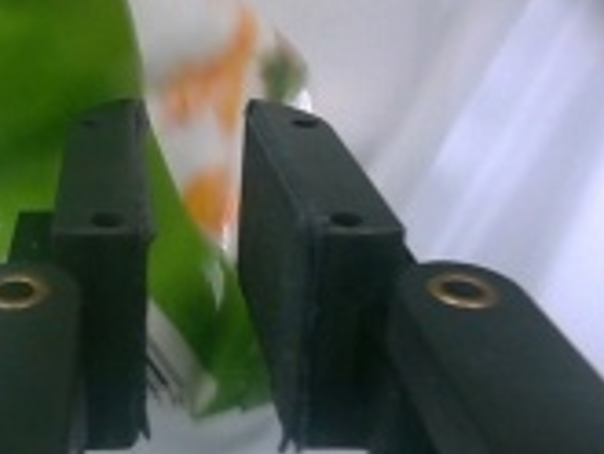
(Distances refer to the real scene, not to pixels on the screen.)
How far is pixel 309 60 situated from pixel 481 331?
0.144 metres

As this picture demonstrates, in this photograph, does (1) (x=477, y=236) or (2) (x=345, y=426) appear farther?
(1) (x=477, y=236)

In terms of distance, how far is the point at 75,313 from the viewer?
0.228 ft

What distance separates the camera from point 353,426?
0.091m

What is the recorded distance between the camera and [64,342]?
0.066 meters

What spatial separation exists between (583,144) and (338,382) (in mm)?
123

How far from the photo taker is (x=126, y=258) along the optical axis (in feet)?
0.253

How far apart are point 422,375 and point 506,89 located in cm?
14.0

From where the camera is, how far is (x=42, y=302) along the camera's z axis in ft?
0.232

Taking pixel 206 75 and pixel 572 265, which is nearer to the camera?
pixel 206 75

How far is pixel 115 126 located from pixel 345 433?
0.045m

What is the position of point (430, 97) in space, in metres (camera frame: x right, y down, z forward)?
(0.029, -0.031, 0.198)

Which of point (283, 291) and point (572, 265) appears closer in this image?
point (283, 291)

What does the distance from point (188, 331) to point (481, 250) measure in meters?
0.092

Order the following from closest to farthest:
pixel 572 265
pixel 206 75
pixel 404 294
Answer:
pixel 404 294, pixel 206 75, pixel 572 265

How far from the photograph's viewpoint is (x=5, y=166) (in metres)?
0.095

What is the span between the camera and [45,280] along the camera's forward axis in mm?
74

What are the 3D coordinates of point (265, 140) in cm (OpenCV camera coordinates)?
(-0.5, -1.1, 10.0)

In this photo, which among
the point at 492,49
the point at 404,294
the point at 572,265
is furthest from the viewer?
the point at 492,49

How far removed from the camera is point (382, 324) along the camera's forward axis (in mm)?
87

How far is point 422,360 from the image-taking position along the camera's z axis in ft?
0.242

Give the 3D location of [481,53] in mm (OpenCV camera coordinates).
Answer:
(42, -42, 203)
